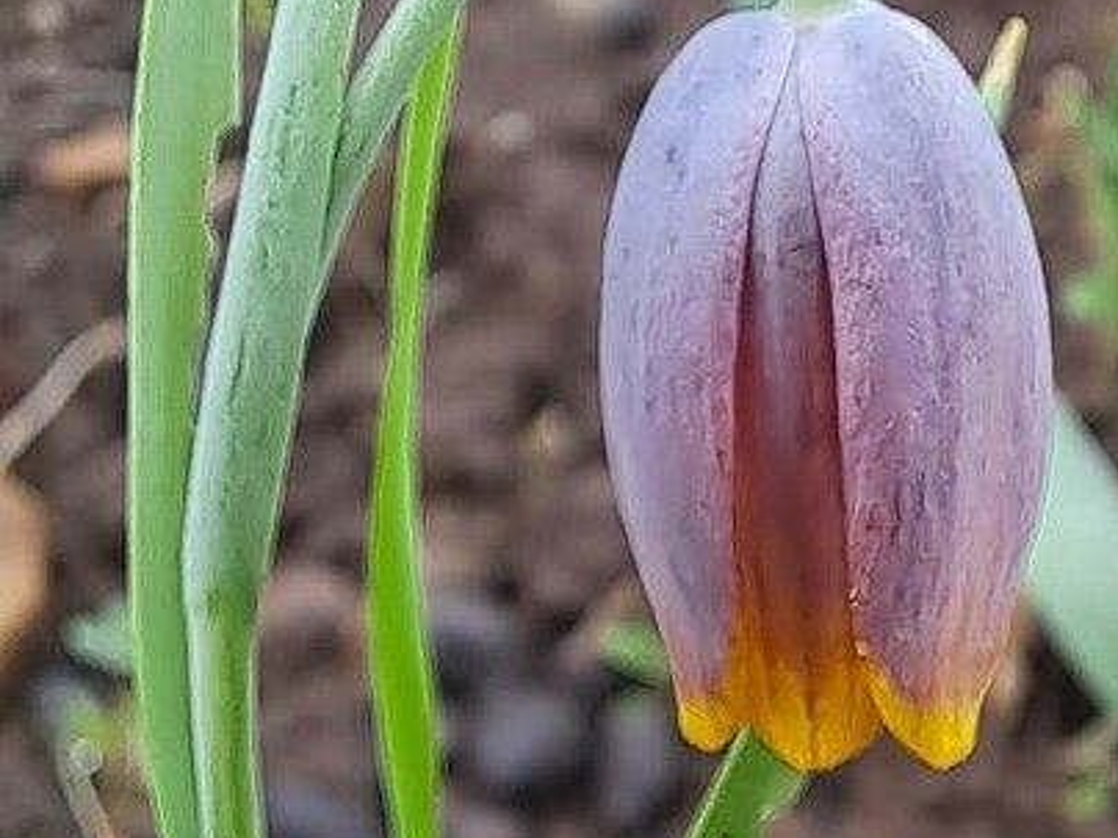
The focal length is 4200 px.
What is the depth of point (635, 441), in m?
0.15
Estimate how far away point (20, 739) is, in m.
0.25
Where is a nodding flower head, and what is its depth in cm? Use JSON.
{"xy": [823, 385], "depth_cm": 14.6}
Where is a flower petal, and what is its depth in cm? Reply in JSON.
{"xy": [928, 363], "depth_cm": 14.5}
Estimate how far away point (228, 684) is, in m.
0.15
